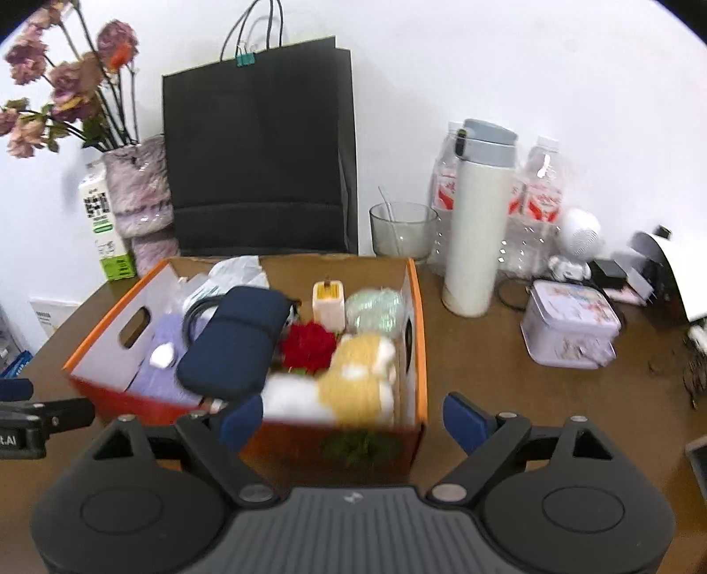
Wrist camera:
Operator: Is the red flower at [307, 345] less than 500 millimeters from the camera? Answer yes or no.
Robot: yes
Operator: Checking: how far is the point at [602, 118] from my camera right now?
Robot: 309 millimeters
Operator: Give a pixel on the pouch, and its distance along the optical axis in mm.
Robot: [234, 340], 250 millimeters
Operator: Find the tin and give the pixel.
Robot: [570, 327]
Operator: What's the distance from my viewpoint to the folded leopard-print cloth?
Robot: I don't see a folded leopard-print cloth.
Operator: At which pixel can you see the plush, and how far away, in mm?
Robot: [358, 380], 238 millimeters
